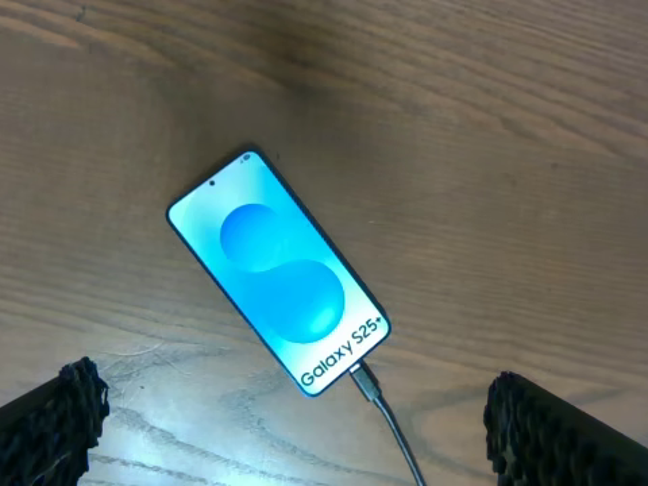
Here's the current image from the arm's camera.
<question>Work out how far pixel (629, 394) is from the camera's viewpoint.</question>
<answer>Approximately 13.8 in</answer>
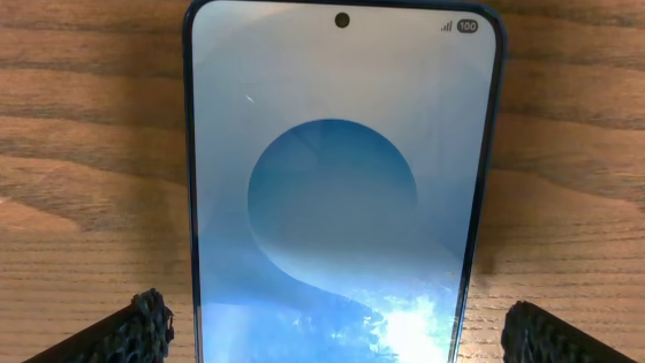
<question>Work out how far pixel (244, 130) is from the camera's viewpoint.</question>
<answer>Approximately 3.7 in</answer>
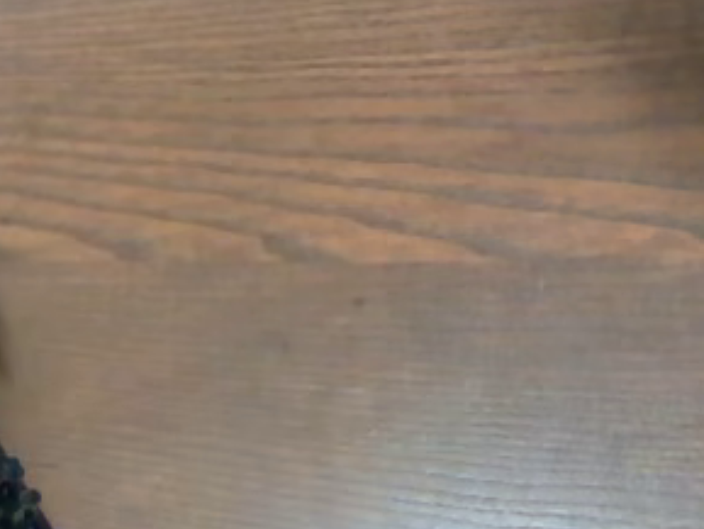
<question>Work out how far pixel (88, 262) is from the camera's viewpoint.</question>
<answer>Approximately 15.3 in</answer>
